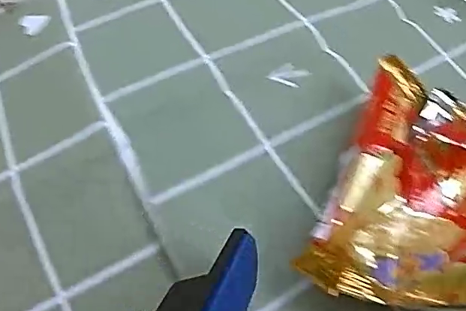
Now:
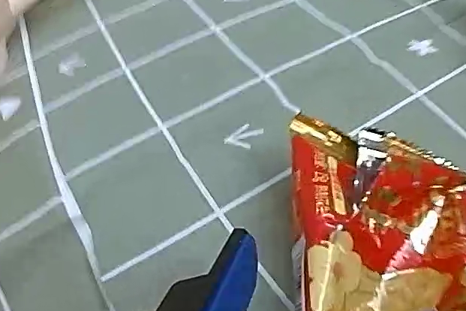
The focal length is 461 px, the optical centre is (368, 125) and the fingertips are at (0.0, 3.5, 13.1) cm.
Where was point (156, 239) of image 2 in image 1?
[204, 165]
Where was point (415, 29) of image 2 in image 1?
out of view
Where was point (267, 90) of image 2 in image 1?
[309, 35]
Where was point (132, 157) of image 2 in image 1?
[176, 84]
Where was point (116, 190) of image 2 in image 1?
[162, 116]
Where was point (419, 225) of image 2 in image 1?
[457, 181]
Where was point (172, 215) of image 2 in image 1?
[219, 145]
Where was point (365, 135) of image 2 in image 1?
[436, 93]
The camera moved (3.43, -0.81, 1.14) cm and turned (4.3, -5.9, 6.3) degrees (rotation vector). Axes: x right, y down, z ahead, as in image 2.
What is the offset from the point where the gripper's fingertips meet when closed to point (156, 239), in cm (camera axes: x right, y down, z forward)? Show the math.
Same point in image 1: (204, 165)
Lens distortion: too large to triangulate
Estimated depth ≈ 14.2 cm
Right of the camera ≈ -7.2 cm
Down from the camera ≈ 3.9 cm
From the fingertips = (right, down, depth) − fingertips = (-7.2, 3.9, 14.2) − (0.0, 3.5, 13.1) = (-7.2, 0.4, 1.1) cm
Is that point where the fingertips would close? no
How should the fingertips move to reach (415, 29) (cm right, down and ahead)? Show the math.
Same point in image 1: out of view, so can't triangulate
Estimated depth ≈ 23.7 cm
Right of the camera = (x − centre x) × depth ÷ focal length = (415 − 368) × 23.7 ÷ 461 = 2.4 cm
Down from the camera = (y − centre y) × depth ÷ focal length = (29 − 125) × 23.7 ÷ 461 = -4.9 cm
From the fingertips = (right, down, depth) − fingertips = (2.4, -4.9, 23.7) − (0.0, 3.5, 13.1) = (2.4, -8.4, 10.6) cm
Is that point where the fingertips would close? no
